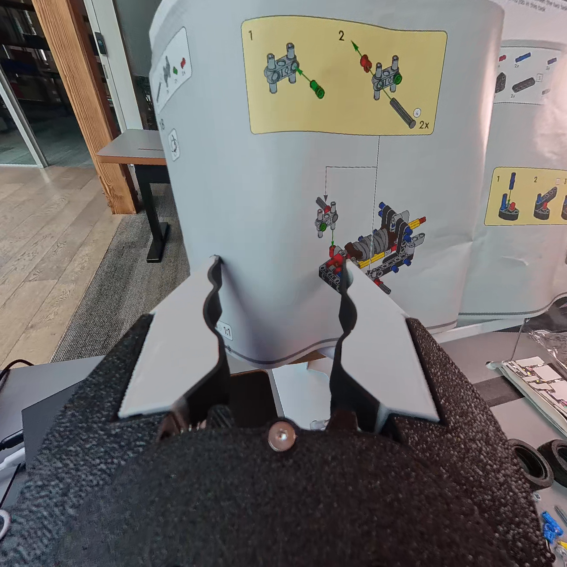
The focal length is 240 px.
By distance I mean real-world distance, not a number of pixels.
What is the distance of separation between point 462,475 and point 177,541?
5.5 cm

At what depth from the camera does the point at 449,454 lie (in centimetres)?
5.3

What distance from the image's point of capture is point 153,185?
2.649 m

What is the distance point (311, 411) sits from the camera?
0.957ft

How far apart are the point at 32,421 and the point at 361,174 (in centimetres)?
37.0

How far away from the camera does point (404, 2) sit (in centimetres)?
11.7

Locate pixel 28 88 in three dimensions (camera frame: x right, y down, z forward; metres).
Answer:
(-3.332, -2.555, 3.112)

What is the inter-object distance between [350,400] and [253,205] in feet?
0.333

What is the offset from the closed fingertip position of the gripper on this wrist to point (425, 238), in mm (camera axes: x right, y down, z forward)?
(96, -16, 8)

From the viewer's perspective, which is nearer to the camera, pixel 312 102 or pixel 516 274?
pixel 312 102

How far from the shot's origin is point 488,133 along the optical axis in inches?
6.13

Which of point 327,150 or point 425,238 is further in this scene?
point 425,238

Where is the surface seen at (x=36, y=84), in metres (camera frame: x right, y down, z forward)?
(-3.325, -2.682, 3.198)

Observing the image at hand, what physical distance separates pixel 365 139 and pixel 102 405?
16.0 cm

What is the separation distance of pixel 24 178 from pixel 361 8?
3666 mm

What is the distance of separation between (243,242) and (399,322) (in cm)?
8.7

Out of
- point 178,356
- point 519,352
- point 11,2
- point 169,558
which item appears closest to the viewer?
point 169,558

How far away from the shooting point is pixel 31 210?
194.8cm

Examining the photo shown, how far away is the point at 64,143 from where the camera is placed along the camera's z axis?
132.72 inches

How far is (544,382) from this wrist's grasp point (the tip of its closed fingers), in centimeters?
45.8

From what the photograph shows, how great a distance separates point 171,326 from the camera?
0.085 metres

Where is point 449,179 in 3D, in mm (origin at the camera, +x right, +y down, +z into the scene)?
(107, -67, 153)

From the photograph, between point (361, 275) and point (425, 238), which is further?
point (425, 238)

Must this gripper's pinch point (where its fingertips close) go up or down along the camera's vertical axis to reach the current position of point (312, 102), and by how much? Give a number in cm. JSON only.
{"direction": "up", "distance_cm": 7.7}

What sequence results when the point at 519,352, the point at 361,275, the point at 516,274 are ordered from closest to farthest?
the point at 361,275, the point at 516,274, the point at 519,352

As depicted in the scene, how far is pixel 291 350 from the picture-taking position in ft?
0.488

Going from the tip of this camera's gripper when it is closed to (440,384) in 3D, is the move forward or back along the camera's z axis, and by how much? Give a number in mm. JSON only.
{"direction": "back", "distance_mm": 86}
